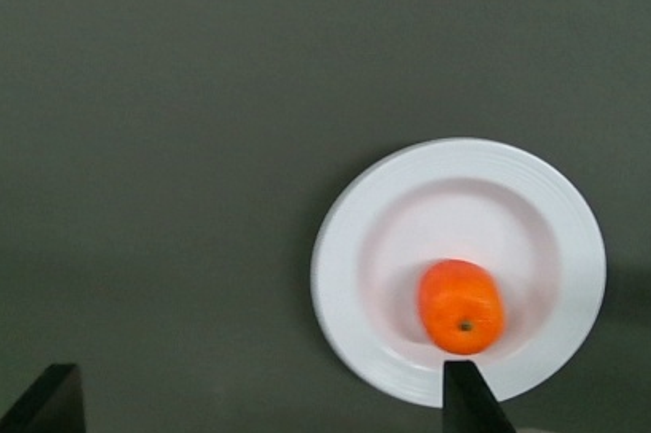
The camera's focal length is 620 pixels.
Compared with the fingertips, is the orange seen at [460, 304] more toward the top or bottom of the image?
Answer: Top.
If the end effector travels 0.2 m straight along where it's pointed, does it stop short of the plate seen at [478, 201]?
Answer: Yep.
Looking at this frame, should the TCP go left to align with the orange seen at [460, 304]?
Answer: Nope.
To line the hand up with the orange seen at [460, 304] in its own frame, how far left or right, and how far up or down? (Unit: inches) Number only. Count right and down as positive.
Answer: 4.9, 2.4
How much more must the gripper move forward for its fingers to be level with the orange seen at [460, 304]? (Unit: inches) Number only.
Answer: 11.1
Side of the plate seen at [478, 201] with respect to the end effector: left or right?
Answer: right
